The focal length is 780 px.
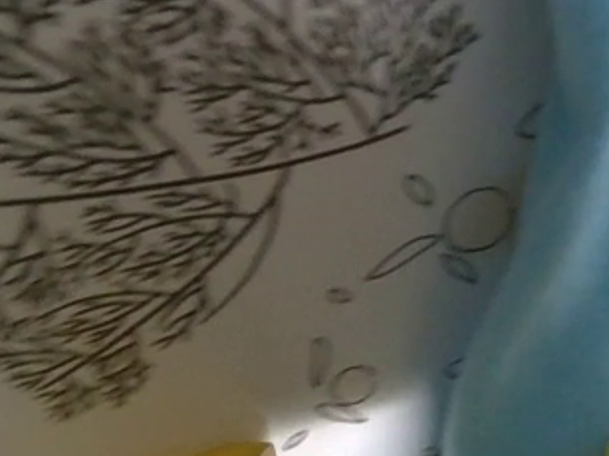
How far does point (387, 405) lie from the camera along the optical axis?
100mm

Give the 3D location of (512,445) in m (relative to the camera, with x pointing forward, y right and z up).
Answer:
(0.091, 0.025, -0.026)

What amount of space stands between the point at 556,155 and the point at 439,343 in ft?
0.094

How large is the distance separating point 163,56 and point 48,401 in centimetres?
3.9

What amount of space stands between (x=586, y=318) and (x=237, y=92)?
0.047 metres

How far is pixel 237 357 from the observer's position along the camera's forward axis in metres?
0.089

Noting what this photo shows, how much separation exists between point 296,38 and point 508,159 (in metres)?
0.029

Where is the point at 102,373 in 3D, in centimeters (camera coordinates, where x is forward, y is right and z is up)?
(8.5, -2.1, -1.5)

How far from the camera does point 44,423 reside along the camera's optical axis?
0.086 m

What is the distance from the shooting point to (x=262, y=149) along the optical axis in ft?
0.255

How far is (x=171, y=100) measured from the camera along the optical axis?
2.87 inches

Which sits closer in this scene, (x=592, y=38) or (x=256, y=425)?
(x=592, y=38)

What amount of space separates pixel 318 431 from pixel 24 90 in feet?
0.175

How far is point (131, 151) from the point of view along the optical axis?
0.244ft

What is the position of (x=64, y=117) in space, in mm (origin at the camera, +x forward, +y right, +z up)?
(71, -21, 10)

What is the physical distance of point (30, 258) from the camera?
0.253 ft

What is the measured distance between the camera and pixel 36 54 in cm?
6.8

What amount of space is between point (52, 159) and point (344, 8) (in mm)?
30

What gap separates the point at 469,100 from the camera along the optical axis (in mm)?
81

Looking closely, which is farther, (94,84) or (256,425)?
(256,425)
